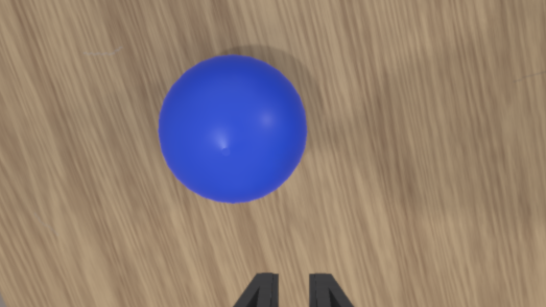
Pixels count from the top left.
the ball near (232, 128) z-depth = 7.7 in
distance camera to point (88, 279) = 10.9 in
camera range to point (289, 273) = 10.8 in
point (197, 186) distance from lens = 8.2 in
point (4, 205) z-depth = 10.5 in
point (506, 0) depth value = 9.2 in
